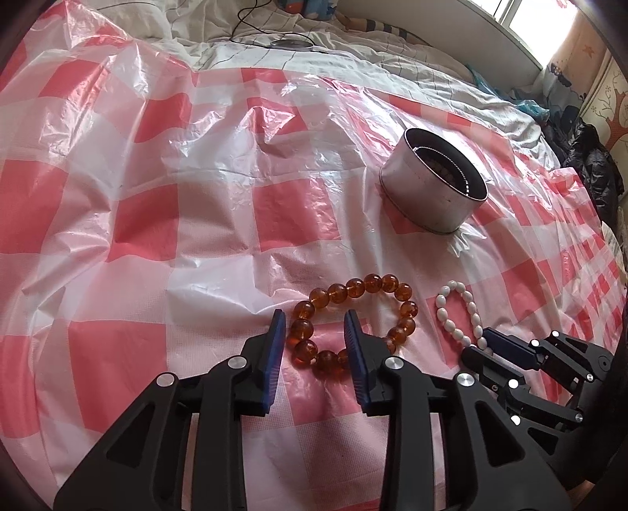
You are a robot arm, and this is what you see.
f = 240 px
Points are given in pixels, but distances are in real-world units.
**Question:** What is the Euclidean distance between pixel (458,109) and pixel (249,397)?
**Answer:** 63.0 cm

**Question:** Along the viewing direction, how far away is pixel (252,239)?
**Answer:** 15.5 cm

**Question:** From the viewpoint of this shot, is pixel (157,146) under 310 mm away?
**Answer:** Yep

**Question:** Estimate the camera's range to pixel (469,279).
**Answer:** 17.4 cm

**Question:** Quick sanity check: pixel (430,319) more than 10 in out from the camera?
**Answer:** Nope

